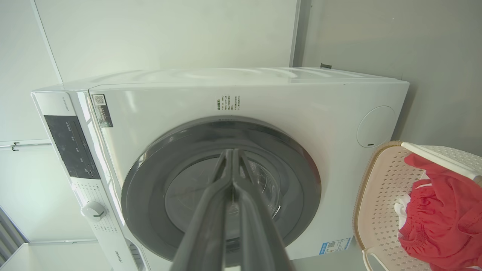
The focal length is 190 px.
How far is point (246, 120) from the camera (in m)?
0.383
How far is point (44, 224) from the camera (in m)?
1.137
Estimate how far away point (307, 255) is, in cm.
65.0
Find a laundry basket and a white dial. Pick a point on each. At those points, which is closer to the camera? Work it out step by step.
Laundry basket: pixel (390, 176), depth ≈ 41.8 cm
White dial: pixel (92, 211), depth ≈ 49.8 cm
Depths: 41.8 < 49.8
Closer: laundry basket
